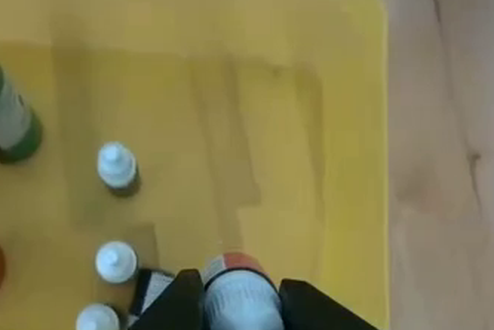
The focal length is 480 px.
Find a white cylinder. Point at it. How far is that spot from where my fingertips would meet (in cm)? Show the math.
Where the fingertips would meet: at (247, 295), depth ~ 11.0 cm
White cylinder: at (98, 320), depth ~ 20.0 cm
Forward = object depth - fingertip depth = 20.0 - 11.0 = 9.0 cm
Right of the fingertips ~ -5.4 cm
Down from the fingertips ~ 2.6 cm
Straight-line distance = sqrt(forward**2 + right**2 + down**2) = sqrt(9.0**2 + (-5.4)**2 + 2.6**2) = 10.8 cm
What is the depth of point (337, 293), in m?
0.25
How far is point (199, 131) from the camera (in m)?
0.26
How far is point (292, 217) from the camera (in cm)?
25.3
